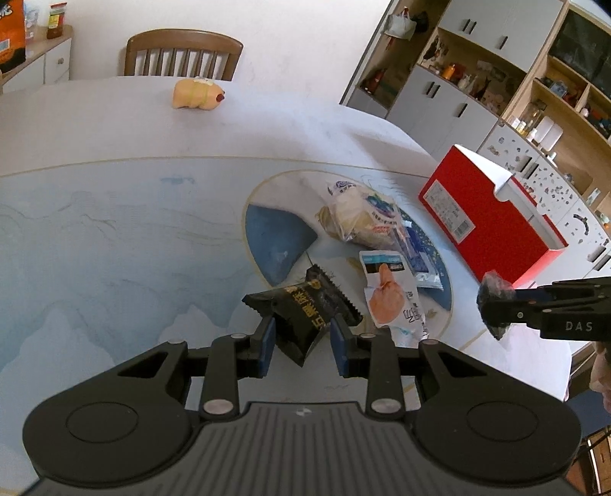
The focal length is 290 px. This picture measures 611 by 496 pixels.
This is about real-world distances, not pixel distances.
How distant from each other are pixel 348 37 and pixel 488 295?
1.35 m

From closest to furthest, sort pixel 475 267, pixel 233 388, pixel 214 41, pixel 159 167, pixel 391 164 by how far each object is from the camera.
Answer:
pixel 233 388 → pixel 159 167 → pixel 475 267 → pixel 391 164 → pixel 214 41

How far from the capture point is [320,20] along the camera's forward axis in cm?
93.6

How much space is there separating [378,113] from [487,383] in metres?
3.06

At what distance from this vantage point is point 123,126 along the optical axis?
11.31 inches

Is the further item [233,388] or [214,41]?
[214,41]

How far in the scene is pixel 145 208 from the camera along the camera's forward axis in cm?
22.1

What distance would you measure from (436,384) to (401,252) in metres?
0.23

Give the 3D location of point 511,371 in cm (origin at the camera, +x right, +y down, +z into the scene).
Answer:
(24.9, 14.0, 25.2)

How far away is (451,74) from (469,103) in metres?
0.53

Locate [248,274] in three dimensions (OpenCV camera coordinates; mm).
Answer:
(-42, 16, 218)

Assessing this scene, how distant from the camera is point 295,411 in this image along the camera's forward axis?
0.191 feet

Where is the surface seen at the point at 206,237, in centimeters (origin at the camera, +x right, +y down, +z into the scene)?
(-7.9, -1.4, 22.7)

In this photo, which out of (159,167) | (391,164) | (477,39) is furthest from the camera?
(477,39)

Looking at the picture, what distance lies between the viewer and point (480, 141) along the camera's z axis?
1771 millimetres

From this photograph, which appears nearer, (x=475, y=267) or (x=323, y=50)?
(x=475, y=267)

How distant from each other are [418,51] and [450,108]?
836mm

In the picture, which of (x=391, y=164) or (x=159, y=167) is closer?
(x=159, y=167)

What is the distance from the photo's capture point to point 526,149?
1.46m

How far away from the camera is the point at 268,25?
0.89 m

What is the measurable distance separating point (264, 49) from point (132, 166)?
1.06m

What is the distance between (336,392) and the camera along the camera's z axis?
178mm

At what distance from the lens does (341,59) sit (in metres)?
1.14
